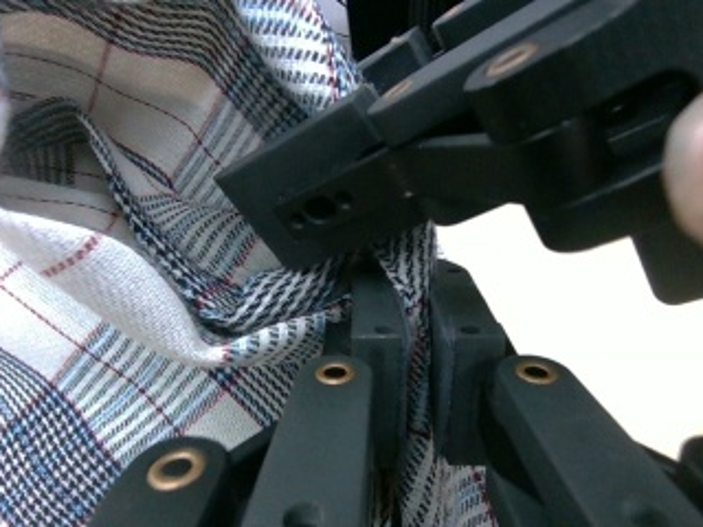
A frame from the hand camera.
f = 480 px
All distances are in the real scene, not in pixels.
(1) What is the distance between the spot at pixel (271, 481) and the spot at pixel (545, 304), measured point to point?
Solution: Estimated: 0.270m.
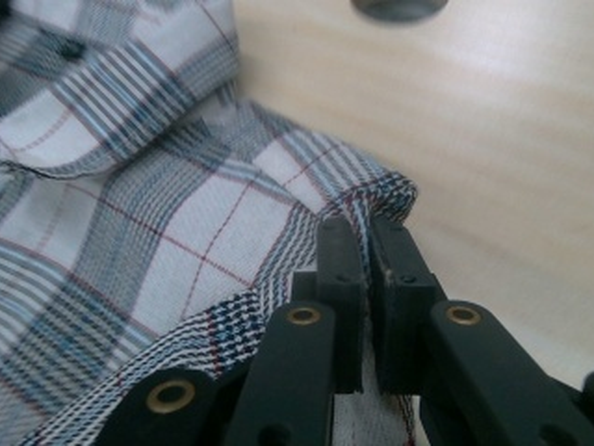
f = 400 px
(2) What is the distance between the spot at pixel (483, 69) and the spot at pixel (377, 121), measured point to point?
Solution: Estimated: 0.055m.
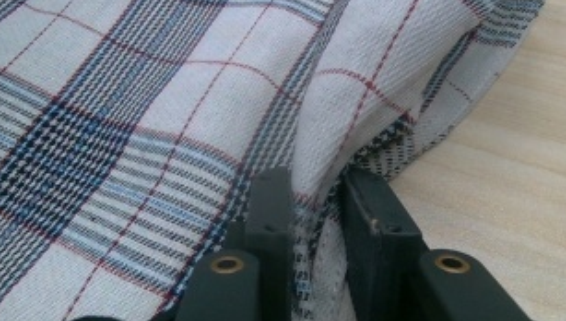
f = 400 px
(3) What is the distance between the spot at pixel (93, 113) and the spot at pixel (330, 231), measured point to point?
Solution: Estimated: 0.080m.
